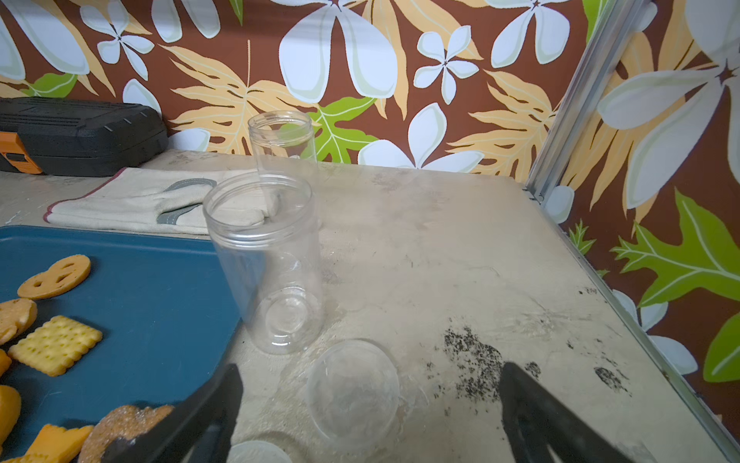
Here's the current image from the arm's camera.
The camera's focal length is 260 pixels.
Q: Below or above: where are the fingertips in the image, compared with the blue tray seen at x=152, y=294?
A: Below.
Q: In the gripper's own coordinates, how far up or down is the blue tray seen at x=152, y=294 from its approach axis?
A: Down: 6.6 cm.
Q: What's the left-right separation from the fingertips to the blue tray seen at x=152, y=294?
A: Left: 19.8 cm.
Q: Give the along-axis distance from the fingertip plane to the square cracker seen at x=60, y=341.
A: Roughly 7.2 cm.
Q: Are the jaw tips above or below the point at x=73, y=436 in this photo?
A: Above.
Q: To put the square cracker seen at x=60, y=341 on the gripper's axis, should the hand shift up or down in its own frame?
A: Down.
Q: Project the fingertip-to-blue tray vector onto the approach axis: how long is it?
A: Roughly 12.2 cm.
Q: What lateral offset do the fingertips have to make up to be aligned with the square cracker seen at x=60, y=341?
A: Left: 22.8 cm.
